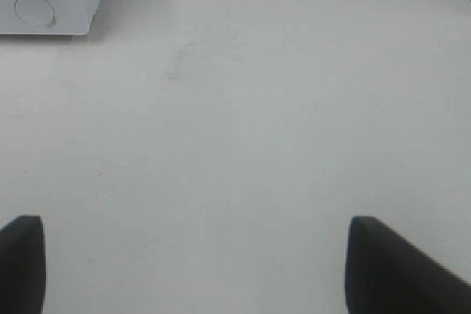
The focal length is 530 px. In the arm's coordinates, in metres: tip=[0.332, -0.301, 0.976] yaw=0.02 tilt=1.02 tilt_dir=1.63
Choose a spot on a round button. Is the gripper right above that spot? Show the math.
Round button: at (33, 10)
Where the gripper would land: below the image
Gap right in the image: about -0.157 m
Gap up in the image: about 0.331 m
Image right, in the arm's axes = (cos(yaw), sin(yaw)) = (cos(0.02), sin(0.02)) = (1.000, 0.020)
Image up, in the arm's axes = (-sin(yaw), cos(yaw)) = (-0.020, 1.000)
Move = gap right * image right + gap up * image up = -0.157 * (1.000, 0.020) + 0.331 * (-0.020, 1.000) = (-0.164, 0.328) m
New position = tip + move = (0.332, -0.301) + (-0.164, 0.328) = (0.168, 0.027) m
Length of the move = sqrt((-0.164)^2 + 0.328^2) = 0.367 m
Lined up (within 0.02 m)? 0.367 >= 0.02, so no
